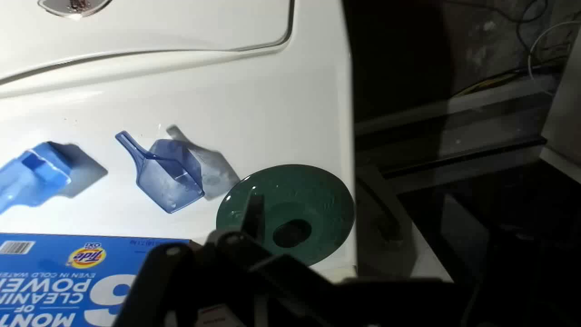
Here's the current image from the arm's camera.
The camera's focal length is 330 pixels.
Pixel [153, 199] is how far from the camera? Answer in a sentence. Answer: The picture puts pixel [153, 199] at a depth of 452 mm.
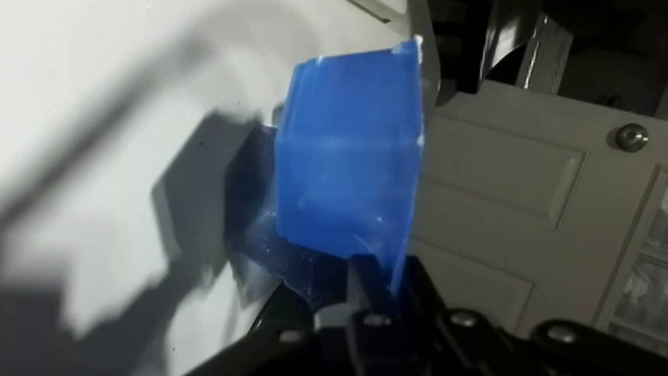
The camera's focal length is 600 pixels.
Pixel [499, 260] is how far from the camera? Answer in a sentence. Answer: The picture puts pixel [499, 260] at a depth of 1626 mm.
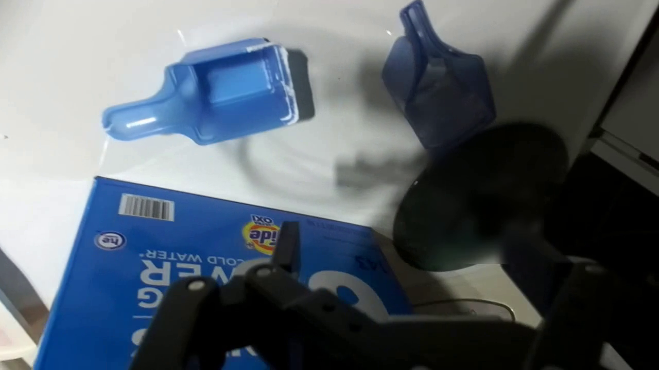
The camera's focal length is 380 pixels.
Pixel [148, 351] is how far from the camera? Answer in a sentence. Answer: The picture puts pixel [148, 351] at a depth of 83 mm.
